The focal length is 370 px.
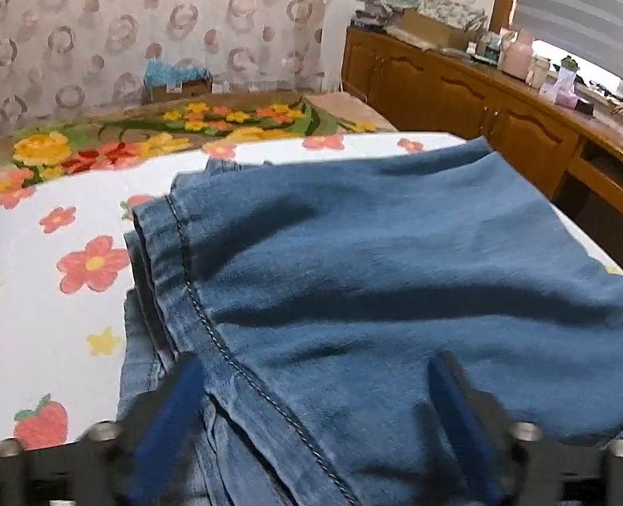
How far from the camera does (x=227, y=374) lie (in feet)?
0.384

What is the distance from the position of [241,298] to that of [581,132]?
49.83 inches

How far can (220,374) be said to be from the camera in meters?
0.117

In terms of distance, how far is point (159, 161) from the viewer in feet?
0.985

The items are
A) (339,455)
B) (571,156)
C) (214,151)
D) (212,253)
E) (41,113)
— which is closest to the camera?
(339,455)

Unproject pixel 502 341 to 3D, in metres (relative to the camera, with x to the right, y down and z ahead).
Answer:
(0.075, 0.034, 0.128)

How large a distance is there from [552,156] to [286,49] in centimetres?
138.0

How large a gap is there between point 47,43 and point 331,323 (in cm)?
186.7

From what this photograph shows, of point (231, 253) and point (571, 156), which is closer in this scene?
point (231, 253)

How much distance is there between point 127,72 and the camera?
1465 millimetres

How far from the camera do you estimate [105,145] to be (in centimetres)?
88.0

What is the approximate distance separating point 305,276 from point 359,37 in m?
2.023

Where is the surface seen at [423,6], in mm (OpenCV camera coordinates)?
(575, -1291, 1544)

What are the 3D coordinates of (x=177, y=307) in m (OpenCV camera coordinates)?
(-0.051, 0.021, 0.133)

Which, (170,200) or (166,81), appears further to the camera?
(166,81)

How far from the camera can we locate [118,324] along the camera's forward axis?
17.0cm

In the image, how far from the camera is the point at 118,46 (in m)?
1.360

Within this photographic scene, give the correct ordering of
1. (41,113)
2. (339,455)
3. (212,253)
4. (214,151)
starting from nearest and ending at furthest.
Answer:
(339,455) < (212,253) < (214,151) < (41,113)

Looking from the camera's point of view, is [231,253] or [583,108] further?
[583,108]

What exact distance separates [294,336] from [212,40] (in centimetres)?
186.3

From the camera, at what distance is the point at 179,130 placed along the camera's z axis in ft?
3.200

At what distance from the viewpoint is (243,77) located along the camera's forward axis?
173.4cm

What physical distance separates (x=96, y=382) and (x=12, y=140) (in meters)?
1.181
